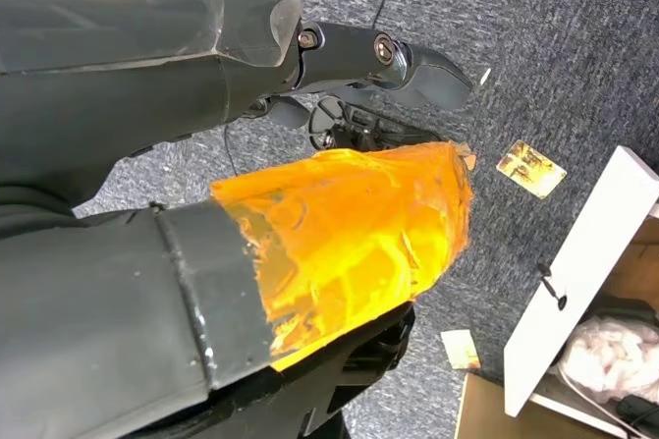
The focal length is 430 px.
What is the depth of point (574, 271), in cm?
58.3
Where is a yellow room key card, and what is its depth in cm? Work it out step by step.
Pixel: (524, 164)
Edge pixels: (507, 153), (555, 186)
Size in pixels = √((555 - 507)² + (186 - 153)²) = 58 px
Physical size ≈ 8.6 cm
Depth = focal length × physical size / size in pixels = 430 × 8.6 / 58 = 63.8 cm
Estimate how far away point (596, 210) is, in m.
0.582
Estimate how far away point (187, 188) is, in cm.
89.7
